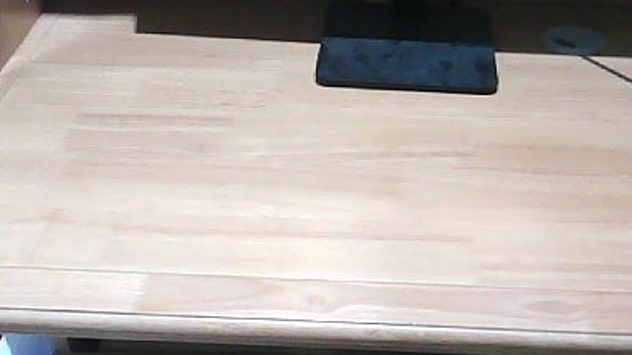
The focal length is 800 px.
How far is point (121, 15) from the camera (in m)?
0.85
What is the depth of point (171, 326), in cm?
52.4
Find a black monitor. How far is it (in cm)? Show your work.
Location: (402, 45)
Endpoints: (331, 7), (487, 15)
Apparent span = √((487 - 331)² + (15 - 7)²) = 156 px
Physical span ≈ 16.7 cm
Depth = focal length × physical span / apparent span = 800 × 16.7 / 156 = 85.6 cm
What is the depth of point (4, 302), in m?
0.53
